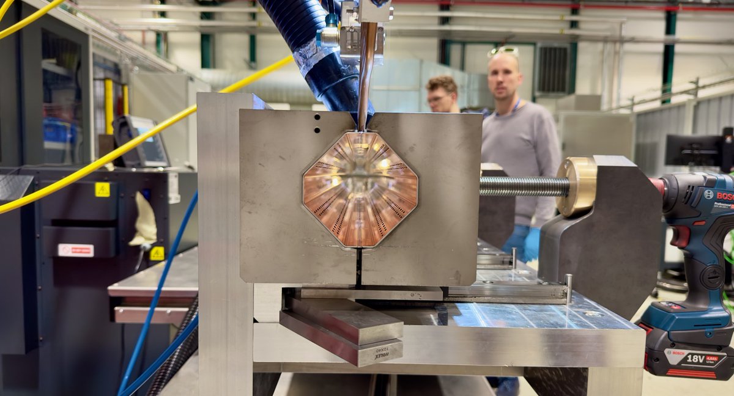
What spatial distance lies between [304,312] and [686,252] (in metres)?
0.68

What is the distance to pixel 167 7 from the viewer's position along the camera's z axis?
4285 mm

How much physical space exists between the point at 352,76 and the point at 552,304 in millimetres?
412

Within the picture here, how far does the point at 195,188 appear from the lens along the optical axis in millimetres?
1705

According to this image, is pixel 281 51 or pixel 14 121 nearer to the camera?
pixel 14 121

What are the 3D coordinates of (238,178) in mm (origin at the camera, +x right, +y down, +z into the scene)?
(-144, -22, 477)

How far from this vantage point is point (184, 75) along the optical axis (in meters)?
2.90

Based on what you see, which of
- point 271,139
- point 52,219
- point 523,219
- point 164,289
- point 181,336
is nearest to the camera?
point 271,139

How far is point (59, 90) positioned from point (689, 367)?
228cm

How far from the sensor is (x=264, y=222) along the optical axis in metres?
0.46

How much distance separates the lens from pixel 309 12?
1.82 ft

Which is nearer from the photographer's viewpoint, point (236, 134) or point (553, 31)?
point (236, 134)

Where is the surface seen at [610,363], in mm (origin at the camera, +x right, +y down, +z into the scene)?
(282, 192, 491)

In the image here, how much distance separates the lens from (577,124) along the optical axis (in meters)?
4.54

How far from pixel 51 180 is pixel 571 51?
5.83 m

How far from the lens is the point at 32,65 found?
160 centimetres

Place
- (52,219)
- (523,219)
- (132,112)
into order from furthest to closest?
1. (132,112)
2. (523,219)
3. (52,219)

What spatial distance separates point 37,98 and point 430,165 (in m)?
1.83

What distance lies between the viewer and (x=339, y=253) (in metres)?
0.46

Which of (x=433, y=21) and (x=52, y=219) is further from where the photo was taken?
(x=433, y=21)

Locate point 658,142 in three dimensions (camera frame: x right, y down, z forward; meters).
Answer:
(3.34, -0.64, 4.86)

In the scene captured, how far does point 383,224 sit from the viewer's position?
45 cm

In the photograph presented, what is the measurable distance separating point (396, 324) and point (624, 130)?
4.93 metres
